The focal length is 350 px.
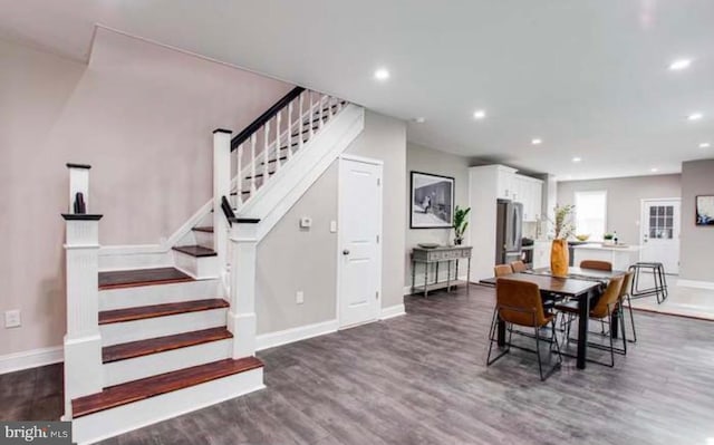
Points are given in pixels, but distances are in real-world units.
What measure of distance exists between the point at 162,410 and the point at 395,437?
151 cm

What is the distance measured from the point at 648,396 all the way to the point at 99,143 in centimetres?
520

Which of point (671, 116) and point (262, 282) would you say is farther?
point (671, 116)

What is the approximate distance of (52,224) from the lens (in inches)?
123

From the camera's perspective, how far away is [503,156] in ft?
24.2

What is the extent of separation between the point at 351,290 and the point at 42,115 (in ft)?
11.3

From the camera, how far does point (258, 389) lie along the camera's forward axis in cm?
272

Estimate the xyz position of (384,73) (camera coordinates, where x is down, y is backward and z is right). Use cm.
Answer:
(-139, -329, 25)

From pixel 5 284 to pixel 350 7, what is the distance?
3499 millimetres

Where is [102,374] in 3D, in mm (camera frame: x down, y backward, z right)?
(974, -2277, -1637)

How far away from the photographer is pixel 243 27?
2.54 metres

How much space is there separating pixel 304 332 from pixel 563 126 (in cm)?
445

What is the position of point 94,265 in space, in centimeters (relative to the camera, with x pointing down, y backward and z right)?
(28, -228, -169)

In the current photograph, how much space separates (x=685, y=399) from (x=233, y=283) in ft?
11.8

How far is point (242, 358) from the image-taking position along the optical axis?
283 centimetres

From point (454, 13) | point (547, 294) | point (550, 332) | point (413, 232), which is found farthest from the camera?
point (413, 232)

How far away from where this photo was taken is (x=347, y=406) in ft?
8.27

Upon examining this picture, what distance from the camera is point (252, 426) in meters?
2.26

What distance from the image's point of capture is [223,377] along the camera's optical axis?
101 inches

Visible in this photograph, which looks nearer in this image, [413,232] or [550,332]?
[550,332]

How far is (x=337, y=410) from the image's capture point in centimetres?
246

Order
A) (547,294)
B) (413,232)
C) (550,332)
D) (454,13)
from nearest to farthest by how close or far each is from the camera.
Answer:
(454,13) → (547,294) → (550,332) → (413,232)
